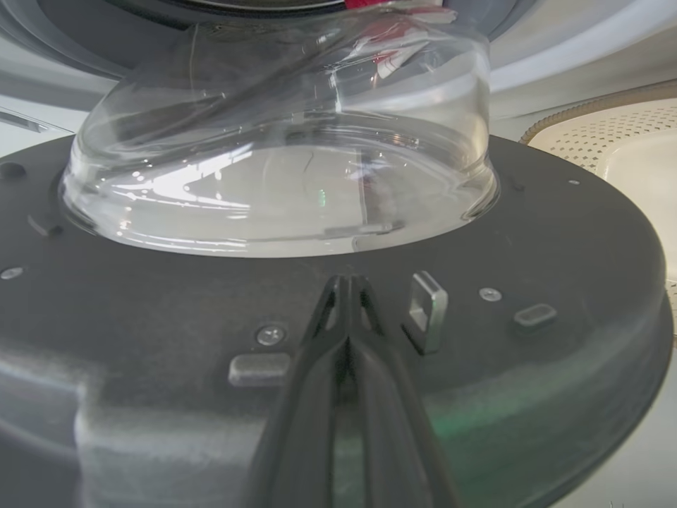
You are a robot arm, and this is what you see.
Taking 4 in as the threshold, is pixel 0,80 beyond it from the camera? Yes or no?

Yes

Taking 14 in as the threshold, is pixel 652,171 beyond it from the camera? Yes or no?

Yes

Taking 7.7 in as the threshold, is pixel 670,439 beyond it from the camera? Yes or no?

Yes

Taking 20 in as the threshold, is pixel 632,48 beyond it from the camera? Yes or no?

No

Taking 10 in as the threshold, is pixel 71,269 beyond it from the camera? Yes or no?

No

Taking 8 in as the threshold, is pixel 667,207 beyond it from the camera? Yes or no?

Yes

